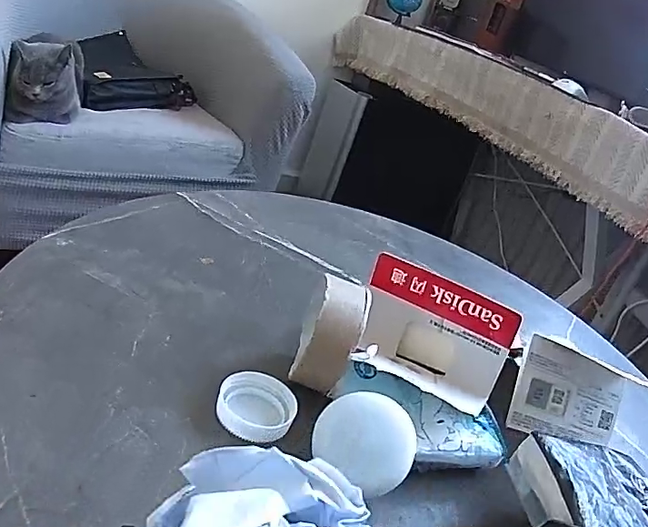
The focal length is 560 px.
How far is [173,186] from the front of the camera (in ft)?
3.50

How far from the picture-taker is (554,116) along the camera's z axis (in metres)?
1.06

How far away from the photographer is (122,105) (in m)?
1.10

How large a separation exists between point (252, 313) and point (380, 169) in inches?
57.02

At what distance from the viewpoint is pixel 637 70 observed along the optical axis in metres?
1.24

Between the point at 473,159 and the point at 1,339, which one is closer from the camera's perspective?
the point at 1,339

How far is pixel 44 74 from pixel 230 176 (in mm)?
424

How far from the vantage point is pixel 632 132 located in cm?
90.0

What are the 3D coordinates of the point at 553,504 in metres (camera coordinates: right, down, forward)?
(0.089, 0.084, 0.183)

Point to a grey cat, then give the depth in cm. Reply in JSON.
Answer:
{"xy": [44, 81], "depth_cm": 84.6}

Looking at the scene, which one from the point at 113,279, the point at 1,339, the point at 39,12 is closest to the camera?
the point at 1,339

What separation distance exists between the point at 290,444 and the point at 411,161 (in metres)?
1.57

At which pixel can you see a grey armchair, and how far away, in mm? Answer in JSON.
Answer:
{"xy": [120, 150], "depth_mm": 972}

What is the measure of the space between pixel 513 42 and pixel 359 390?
1.79 metres

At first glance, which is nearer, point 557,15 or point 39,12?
point 39,12

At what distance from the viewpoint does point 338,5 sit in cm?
165.3

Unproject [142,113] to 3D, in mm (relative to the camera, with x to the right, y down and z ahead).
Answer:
(-361, -326, 1096)

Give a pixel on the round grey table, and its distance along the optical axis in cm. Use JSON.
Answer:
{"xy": [94, 363], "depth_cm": 21.0}

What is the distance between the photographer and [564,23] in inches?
58.86

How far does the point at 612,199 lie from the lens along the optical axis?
3.074ft
